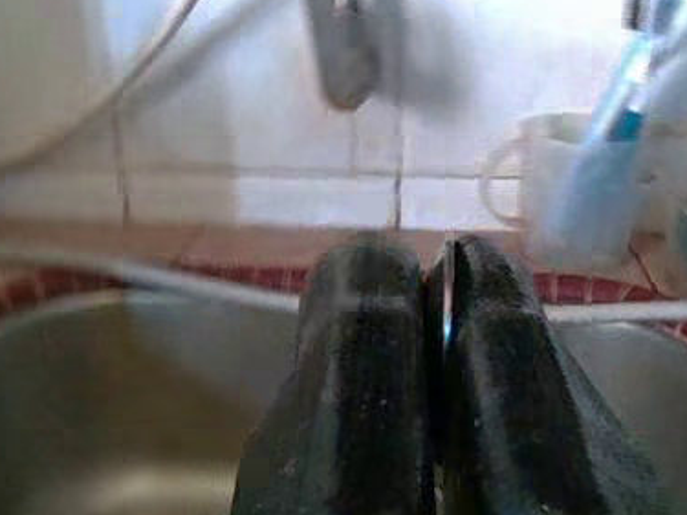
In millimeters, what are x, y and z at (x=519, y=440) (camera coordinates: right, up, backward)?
(15, -16, -63)

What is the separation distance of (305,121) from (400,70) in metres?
0.070

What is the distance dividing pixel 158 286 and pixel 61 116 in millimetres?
146

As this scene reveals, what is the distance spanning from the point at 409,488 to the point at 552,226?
0.376 m

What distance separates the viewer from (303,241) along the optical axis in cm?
48.1

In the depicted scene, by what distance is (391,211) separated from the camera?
490 mm

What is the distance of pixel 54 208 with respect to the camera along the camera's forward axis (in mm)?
517

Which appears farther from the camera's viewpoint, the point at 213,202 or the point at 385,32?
the point at 213,202

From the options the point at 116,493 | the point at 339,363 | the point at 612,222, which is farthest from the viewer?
the point at 116,493

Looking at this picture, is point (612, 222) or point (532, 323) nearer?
point (532, 323)

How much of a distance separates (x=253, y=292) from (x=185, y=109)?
0.138 meters

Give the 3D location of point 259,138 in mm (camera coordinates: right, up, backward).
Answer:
(-55, 78, -481)

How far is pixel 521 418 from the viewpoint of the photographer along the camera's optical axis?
65 millimetres

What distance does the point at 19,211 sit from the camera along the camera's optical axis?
1.707ft

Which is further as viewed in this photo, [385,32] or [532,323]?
[385,32]

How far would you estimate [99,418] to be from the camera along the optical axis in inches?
17.80

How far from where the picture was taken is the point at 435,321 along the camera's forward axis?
8.5 cm

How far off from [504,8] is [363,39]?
9.0 centimetres

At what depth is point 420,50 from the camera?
445 mm

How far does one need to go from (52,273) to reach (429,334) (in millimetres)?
404

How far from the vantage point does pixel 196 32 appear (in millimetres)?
457

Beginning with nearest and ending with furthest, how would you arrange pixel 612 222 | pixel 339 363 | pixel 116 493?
1. pixel 339 363
2. pixel 612 222
3. pixel 116 493

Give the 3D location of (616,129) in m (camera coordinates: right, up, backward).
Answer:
(0.146, 0.069, -0.386)
